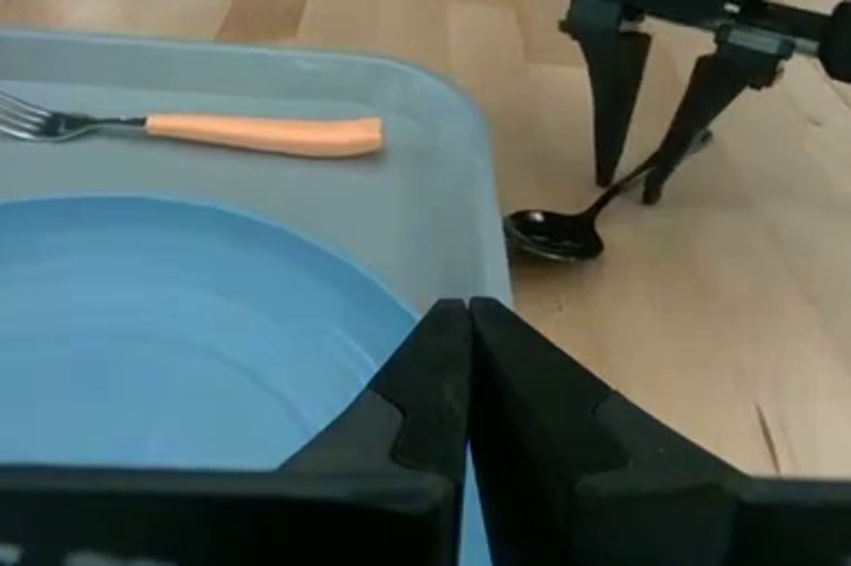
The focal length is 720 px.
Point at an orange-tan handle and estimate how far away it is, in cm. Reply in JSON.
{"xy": [306, 139], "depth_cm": 33.7}
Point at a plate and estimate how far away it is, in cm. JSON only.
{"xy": [132, 330], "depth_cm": 24.6}
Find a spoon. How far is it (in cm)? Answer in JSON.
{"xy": [558, 237], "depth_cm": 30.0}
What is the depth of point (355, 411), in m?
0.069
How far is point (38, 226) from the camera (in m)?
0.250
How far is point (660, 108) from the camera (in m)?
0.408
